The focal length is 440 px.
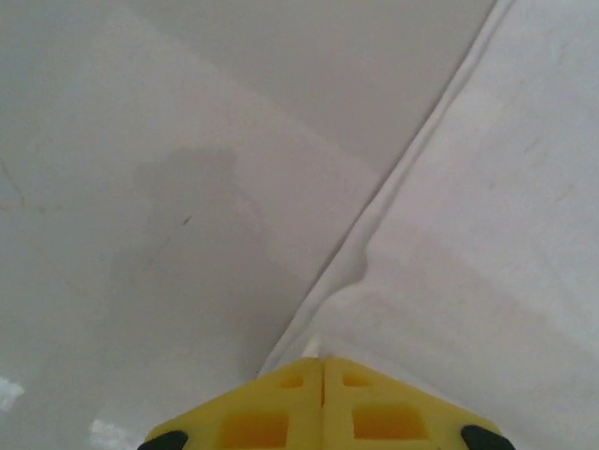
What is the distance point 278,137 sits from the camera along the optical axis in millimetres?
152

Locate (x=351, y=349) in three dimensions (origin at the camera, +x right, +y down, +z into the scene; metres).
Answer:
(0.019, 0.046, 0.165)

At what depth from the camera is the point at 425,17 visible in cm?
16.0

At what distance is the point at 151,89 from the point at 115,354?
0.087 m

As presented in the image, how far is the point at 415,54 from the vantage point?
0.161 metres

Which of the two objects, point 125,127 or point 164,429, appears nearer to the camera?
point 164,429

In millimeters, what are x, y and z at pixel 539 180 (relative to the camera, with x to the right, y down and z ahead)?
(100, -18, 179)

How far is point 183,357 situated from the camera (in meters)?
0.152

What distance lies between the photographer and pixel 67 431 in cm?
14.6

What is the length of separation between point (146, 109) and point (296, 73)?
0.167 ft

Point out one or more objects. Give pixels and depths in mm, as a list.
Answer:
- t-shirt (541,196): 180 mm

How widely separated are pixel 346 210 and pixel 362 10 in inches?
2.82

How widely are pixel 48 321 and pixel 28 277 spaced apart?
0.015 m

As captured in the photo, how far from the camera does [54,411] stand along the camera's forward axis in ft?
0.473

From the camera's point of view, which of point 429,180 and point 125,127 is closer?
point 125,127

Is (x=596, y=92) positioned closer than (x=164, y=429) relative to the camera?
No

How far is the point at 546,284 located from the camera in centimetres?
18.4

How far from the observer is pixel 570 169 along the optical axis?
182 millimetres
